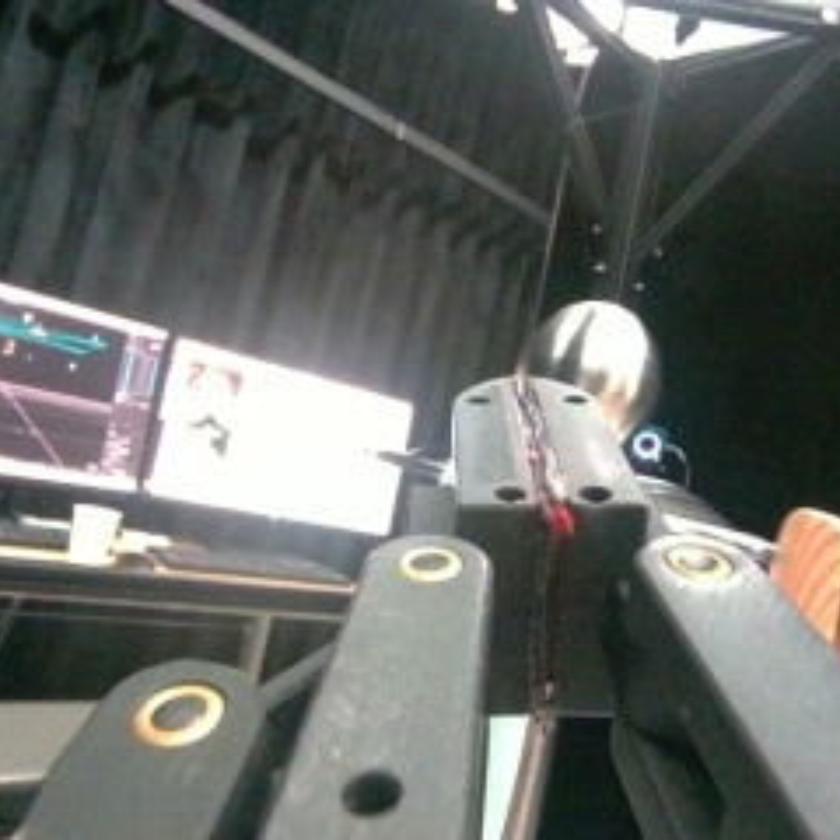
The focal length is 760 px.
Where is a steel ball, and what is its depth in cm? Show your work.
Position in the image: (600, 362)
Endpoints: (549, 319), (657, 397)
Apparent span = √((657 − 549)² + (397 − 319)²) = 133 px
Physical span ≈ 3.0 cm
Distance = focal length × physical span / apparent span = 760 × 3.0 / 133 = 17.1 cm
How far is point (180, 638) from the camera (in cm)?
185.4
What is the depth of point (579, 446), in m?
0.096
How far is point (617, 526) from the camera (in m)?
0.083
